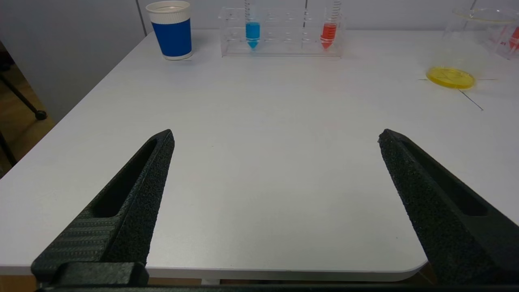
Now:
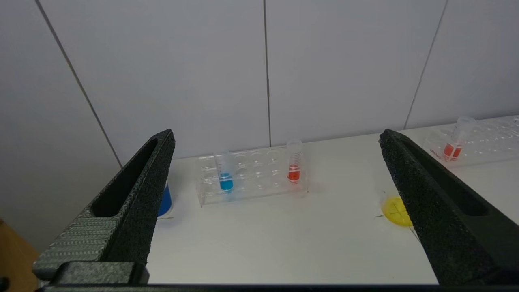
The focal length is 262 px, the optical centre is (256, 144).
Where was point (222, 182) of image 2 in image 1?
[248, 30]
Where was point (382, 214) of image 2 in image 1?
[426, 78]
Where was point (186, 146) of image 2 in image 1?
[215, 13]
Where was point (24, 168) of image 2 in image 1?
[51, 18]
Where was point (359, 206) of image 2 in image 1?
[399, 71]
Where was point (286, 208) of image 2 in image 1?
[316, 64]
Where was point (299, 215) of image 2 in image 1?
[330, 69]
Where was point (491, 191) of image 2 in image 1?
out of view
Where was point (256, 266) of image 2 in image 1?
[276, 95]
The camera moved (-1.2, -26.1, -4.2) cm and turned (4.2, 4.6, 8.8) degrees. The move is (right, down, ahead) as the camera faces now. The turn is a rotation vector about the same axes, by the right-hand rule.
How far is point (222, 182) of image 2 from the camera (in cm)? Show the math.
In image 1: (248, 30)
Lens distortion: small
Corrected for the turn = (248, 30) rotated by (-4.2, -4.6, -8.8) degrees = (212, 55)
Disparity in y = 55 - 182 = -127 px
Pixels from centre = 55 - 144 = -89 px
Depth = (focal length * move down - pixels from centre * move ahead) / disparity = (262 * (-26.1) - (-89) * (-4.2)) / (-127) = (-6838.2 - 373.8) / (-127) = -7212 / (-127) = 56.8 cm
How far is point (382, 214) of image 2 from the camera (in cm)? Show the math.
In image 1: (426, 78)
Lens distortion: small
Corrected for the turn = (426, 78) rotated by (-4.2, -4.6, -8.8) degrees = (385, 79)
Disparity in y = 79 - 214 = -135 px
Pixels from centre = 79 - 144 = -65 px
Depth = (focal length * move down - pixels from centre * move ahead) / disparity = (262 * (-26.1) - (-65) * (-4.2)) / (-135) = (-6838.2 - 273) / (-135) = -7111.2 / (-135) = 52.7 cm
